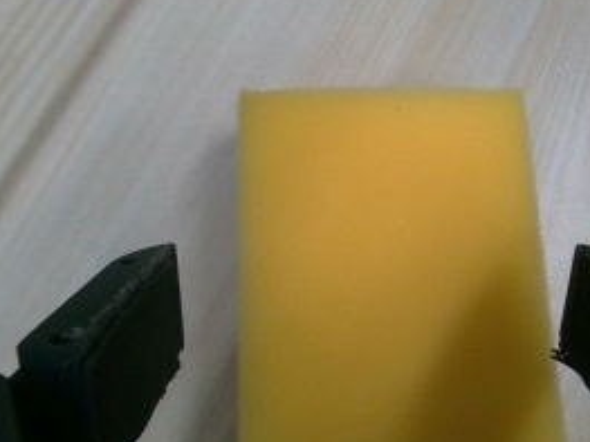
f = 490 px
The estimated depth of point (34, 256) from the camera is 5 inches.
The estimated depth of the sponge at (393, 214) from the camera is 4 inches.
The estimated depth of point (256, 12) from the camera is 6 inches.
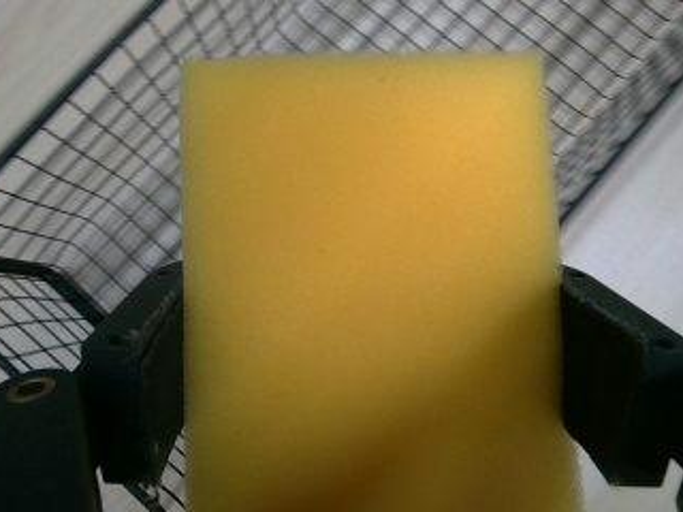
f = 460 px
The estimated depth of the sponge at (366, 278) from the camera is 3 inches.
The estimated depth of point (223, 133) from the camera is 3 inches.
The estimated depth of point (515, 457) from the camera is 3 inches.
